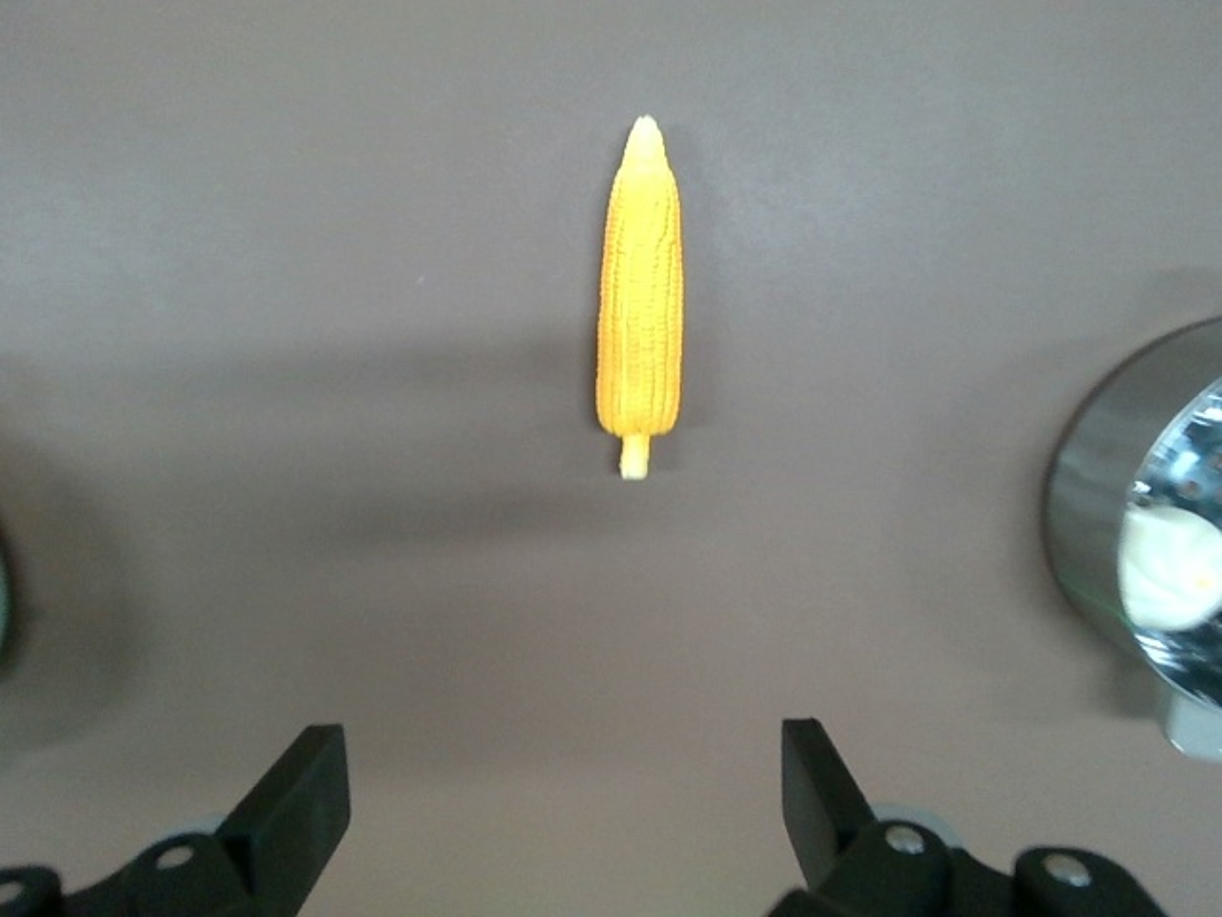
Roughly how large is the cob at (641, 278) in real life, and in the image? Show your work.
Physical size: about 20.6 cm
Opposite edges: (635, 478), (647, 118)
Size in the image = sqrt((647 - 635)^2 + (478 - 118)^2) = 360 px
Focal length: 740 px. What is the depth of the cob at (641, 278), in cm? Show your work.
Depth = focal length * physical size / size in the image = 740 * 20.6 / 360 = 42.3 cm
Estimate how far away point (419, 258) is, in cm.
45.2
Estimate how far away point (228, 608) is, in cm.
51.9
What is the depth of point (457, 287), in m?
0.46
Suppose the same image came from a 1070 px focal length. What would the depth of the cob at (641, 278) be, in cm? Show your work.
Depth = focal length * physical size / size in the image = 1070 * 20.6 / 360 = 61.2 cm
